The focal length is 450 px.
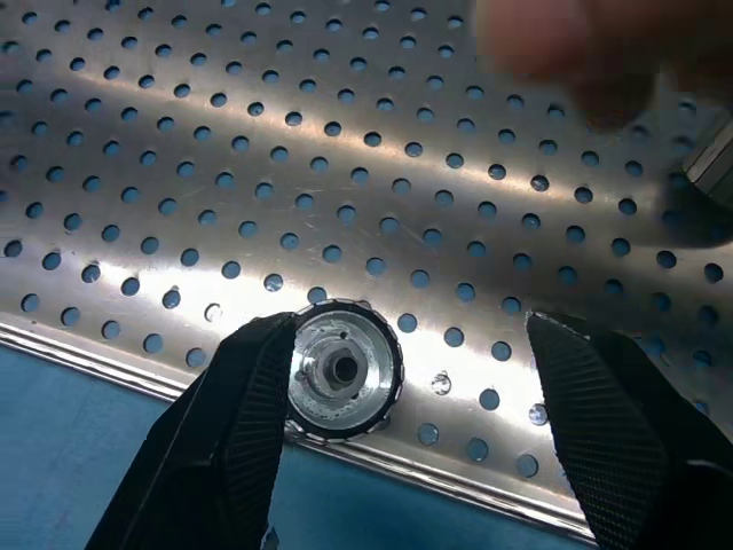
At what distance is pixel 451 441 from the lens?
170mm

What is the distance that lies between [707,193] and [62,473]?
0.937 ft

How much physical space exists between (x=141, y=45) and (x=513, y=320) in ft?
0.758

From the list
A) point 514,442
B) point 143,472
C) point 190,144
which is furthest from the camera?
point 190,144

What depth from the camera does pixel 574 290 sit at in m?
0.191

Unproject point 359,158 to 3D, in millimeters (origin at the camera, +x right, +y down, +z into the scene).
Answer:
(0, -54, 212)

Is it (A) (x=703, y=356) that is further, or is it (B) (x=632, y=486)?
(A) (x=703, y=356)

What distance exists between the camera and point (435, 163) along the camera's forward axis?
0.210 m

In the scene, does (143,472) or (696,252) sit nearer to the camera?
(143,472)

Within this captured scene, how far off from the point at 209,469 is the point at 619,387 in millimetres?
61

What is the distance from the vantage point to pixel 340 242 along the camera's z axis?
0.199m

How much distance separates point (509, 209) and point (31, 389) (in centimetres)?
21.4

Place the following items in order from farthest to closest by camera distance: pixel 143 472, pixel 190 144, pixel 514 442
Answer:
pixel 190 144, pixel 514 442, pixel 143 472

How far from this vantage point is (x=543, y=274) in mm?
193

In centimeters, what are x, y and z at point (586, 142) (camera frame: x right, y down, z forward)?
(10.6, -6.2, 20.9)

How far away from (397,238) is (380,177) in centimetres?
3.2

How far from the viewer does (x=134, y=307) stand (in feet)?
0.622

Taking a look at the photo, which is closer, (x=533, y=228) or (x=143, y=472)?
(x=143, y=472)

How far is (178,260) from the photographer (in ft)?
0.643

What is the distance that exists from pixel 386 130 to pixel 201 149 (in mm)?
89

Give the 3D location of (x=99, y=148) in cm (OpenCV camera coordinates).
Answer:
(-12.4, -6.1, 21.5)

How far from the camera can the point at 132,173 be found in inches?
8.28

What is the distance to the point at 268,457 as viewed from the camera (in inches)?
3.14
